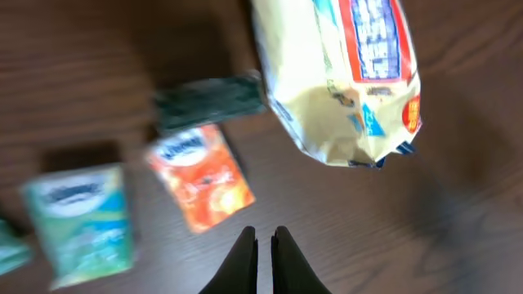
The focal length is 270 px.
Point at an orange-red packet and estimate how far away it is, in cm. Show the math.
Pixel: (189, 158)
Opposite edges: (170, 192), (231, 156)
Size in the image = sqrt((231 - 170)**2 + (192 - 156)**2) = 71 px
Actual size ~ 5.0 cm
Depth = focal length * actual size / size in the image = 270 * 5.0 / 71 = 19.0 cm
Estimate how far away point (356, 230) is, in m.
0.273
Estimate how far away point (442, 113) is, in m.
0.288
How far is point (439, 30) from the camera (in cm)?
27.1
